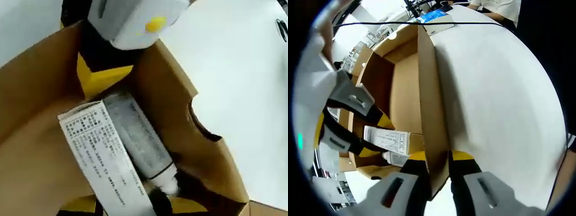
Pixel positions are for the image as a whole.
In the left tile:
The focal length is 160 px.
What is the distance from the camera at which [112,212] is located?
3.12 inches

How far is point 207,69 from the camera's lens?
212mm

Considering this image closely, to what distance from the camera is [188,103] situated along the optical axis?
0.087 m

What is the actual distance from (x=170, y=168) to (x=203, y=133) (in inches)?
2.34

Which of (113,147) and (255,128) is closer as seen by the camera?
(113,147)

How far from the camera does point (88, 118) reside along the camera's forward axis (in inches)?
3.35

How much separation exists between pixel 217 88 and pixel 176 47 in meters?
0.080

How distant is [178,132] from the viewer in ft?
0.369

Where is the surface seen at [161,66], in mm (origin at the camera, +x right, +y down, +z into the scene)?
(10, -22, 85)

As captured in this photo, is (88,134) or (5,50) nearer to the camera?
(88,134)

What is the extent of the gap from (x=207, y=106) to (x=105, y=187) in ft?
0.543

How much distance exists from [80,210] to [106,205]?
0.016 meters

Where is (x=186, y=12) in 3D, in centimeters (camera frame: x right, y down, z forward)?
(7.4, -15.6, 22.6)

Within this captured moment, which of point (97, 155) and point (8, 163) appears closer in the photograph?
point (97, 155)

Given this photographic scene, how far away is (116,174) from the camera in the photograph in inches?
3.35

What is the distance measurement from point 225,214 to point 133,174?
80 mm

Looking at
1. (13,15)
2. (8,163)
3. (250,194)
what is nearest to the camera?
(8,163)

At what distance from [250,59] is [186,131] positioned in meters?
0.281

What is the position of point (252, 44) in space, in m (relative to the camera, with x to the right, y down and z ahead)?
(0.256, -0.153, 0.293)

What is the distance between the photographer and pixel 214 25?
24.6 centimetres

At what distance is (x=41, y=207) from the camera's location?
0.112m

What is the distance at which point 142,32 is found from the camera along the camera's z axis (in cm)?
5.7

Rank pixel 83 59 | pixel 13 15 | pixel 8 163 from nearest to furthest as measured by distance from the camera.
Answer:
pixel 83 59 < pixel 8 163 < pixel 13 15
